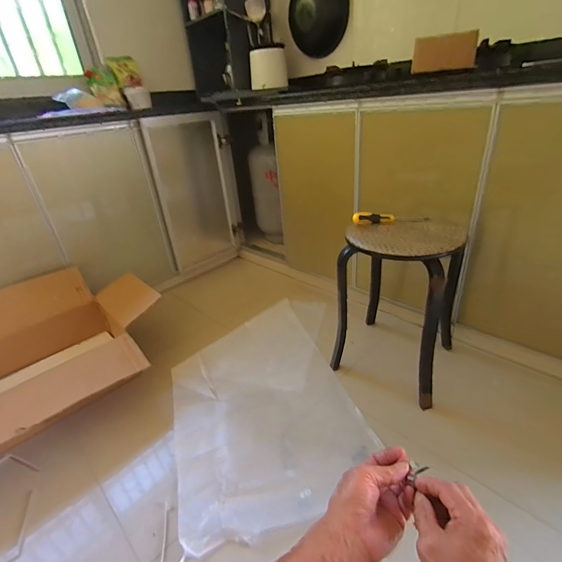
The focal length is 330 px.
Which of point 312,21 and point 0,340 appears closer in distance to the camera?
point 0,340

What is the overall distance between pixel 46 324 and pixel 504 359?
160.2cm

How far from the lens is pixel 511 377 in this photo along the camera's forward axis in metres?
1.047

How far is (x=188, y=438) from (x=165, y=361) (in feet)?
1.093

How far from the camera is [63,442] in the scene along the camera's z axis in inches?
34.60

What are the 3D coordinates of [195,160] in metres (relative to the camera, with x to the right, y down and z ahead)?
(-0.466, -0.658, 1.804)

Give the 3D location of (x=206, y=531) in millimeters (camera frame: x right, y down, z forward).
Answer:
(-154, 519, 685)

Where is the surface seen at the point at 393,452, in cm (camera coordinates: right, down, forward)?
(14.5, 22.1, 42.6)

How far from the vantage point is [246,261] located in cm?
184.9

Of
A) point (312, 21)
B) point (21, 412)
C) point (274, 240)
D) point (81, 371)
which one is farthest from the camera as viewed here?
point (274, 240)

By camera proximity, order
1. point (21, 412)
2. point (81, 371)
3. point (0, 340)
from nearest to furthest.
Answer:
point (21, 412), point (81, 371), point (0, 340)

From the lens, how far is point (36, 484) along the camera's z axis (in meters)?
0.807

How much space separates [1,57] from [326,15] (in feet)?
4.816

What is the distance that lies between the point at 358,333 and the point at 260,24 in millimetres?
1498

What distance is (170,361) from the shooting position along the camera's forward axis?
1138 mm

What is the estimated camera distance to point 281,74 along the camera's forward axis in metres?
1.569

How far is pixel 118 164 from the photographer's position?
2.388 meters

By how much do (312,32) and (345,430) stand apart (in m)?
1.682

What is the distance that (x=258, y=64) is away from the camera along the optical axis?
1541 mm

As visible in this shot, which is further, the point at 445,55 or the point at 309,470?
the point at 445,55

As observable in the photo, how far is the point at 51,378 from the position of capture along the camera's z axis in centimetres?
88.4

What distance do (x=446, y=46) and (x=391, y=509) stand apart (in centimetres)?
102.1

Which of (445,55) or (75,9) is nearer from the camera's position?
(445,55)
